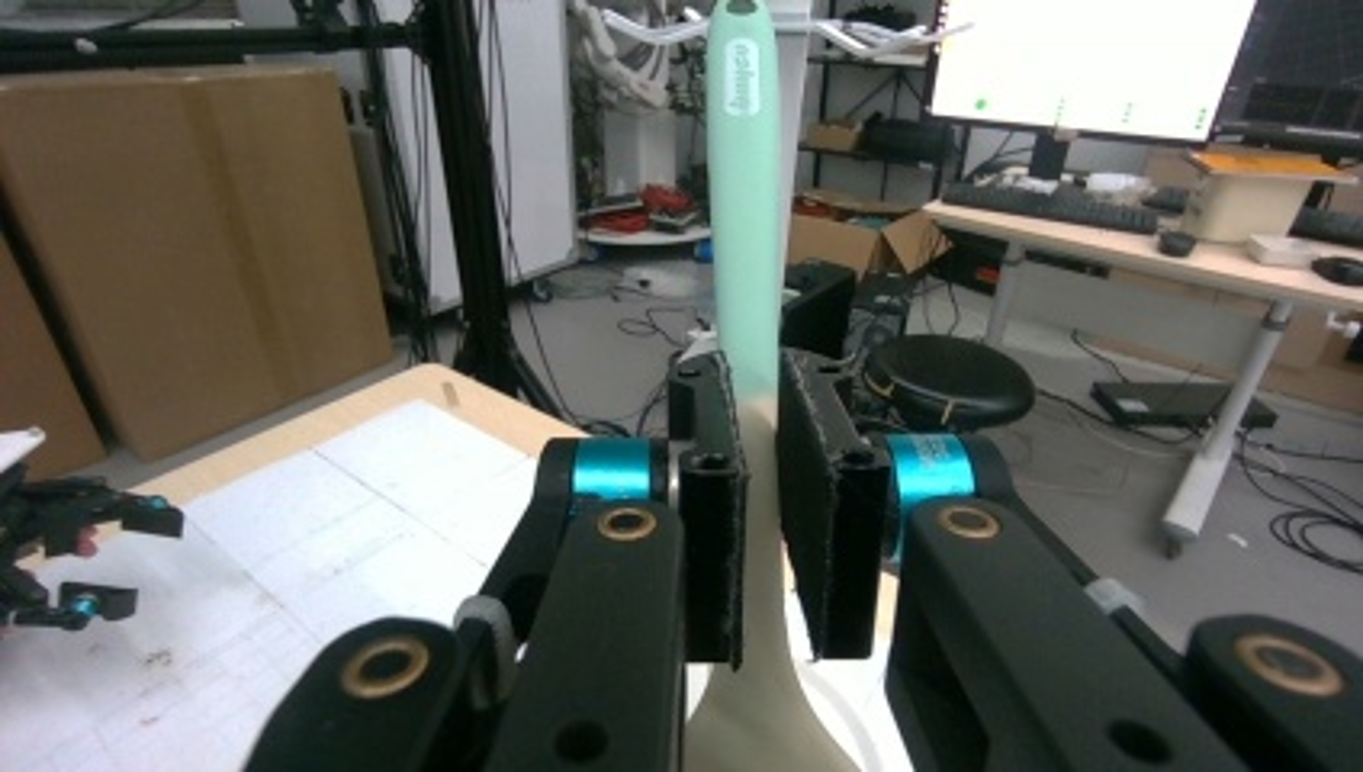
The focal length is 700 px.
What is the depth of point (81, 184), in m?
1.571
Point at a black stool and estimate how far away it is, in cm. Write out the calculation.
Pixel: (953, 387)
Opposite edges: (866, 382), (1030, 382)
Span in the image = 1030 - 866 = 164 px
True span: about 28.9 cm
Distance from the camera = focal length * true span / span in the image = 700 * 28.9 / 164 = 123.4 cm
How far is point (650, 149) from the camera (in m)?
3.291
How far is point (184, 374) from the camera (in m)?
1.863
